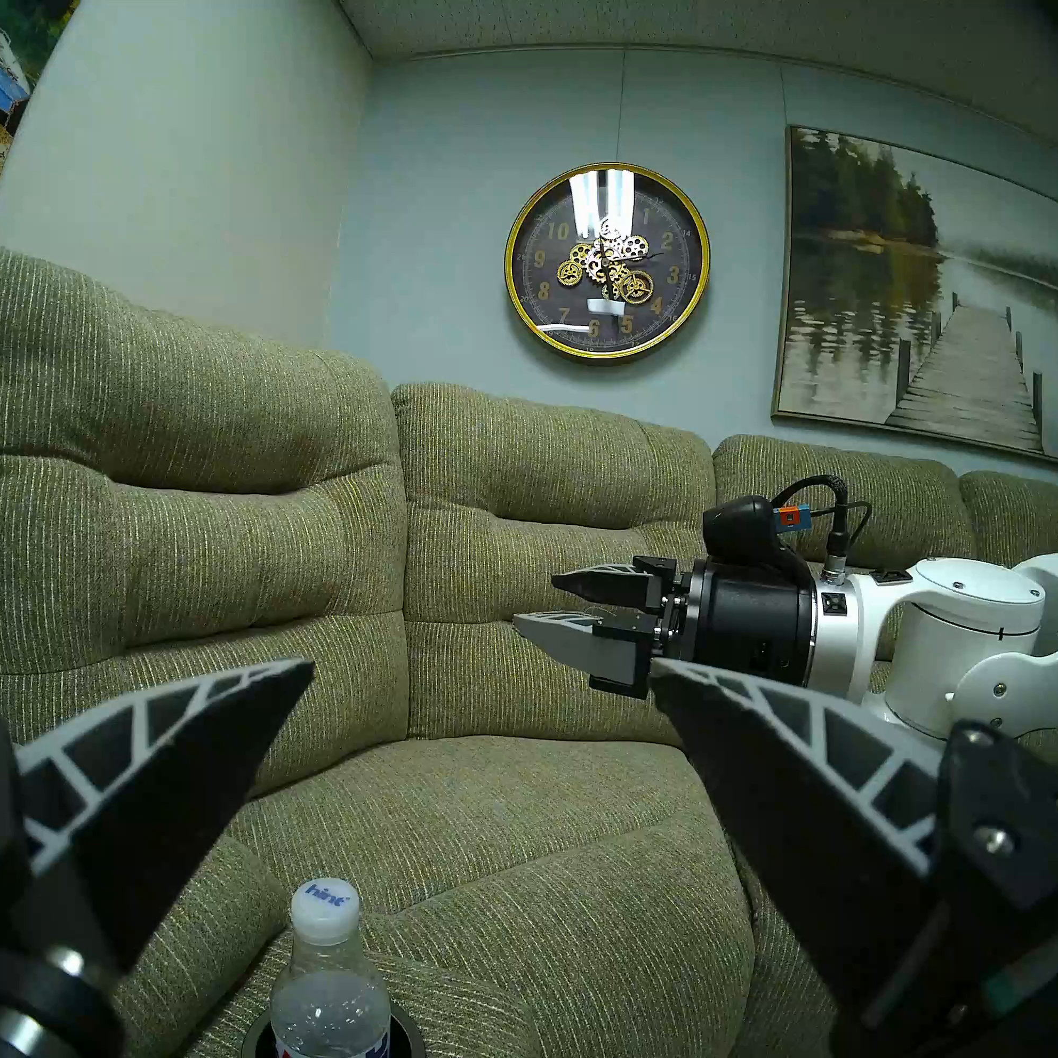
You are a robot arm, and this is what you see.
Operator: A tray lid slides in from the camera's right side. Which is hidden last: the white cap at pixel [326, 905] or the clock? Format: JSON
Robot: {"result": "the white cap"}
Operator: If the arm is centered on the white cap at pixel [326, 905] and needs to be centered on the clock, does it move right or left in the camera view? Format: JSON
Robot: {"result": "right"}
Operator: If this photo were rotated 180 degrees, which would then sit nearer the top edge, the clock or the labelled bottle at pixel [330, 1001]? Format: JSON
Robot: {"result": "the labelled bottle"}
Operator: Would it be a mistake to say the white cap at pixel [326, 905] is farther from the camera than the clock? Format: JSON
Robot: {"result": "yes"}
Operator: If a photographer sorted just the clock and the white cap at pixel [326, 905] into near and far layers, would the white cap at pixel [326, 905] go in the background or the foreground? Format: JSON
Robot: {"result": "the foreground"}
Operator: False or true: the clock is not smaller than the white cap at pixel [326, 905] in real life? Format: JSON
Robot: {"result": "true"}
